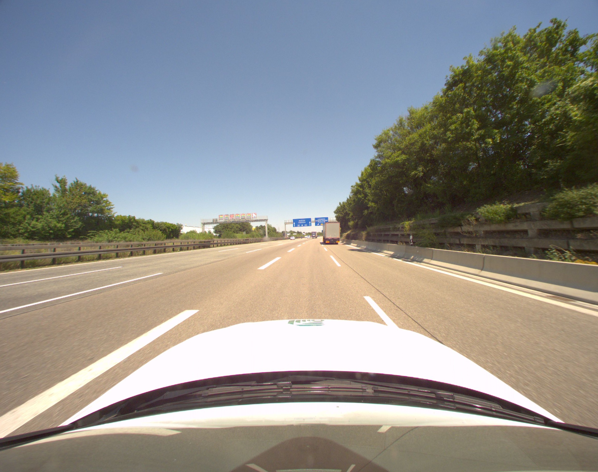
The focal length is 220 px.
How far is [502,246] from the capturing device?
30.8 feet

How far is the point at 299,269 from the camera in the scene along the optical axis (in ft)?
34.9

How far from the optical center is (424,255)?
495 inches

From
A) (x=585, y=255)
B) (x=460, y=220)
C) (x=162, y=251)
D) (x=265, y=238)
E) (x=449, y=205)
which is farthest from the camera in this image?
(x=265, y=238)

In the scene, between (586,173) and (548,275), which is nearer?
(548,275)

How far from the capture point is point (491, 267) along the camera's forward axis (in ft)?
25.7

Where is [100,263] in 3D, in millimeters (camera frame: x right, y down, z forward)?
(-12323, 1742, 13582)

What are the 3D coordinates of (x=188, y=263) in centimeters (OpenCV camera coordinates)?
(-671, 168, 1312)

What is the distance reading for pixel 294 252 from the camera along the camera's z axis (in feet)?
71.3

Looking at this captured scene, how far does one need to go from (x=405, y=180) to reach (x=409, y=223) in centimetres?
432

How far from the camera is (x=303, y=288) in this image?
21.6 feet

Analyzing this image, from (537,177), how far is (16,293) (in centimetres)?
1842

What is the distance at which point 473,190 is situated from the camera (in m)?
11.9

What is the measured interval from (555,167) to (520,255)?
387 cm

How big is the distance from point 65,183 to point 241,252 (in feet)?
128

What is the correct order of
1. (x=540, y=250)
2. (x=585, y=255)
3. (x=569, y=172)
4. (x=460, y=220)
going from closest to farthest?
(x=585, y=255), (x=540, y=250), (x=569, y=172), (x=460, y=220)

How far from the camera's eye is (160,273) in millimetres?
9451

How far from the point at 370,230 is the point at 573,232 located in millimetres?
22339

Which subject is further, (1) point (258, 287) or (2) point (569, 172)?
(2) point (569, 172)

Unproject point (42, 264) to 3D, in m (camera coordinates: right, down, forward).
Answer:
(-14.55, 1.66, 12.49)

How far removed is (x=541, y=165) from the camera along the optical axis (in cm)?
952

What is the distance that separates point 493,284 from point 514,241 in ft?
9.50

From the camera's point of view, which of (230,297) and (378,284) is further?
(378,284)
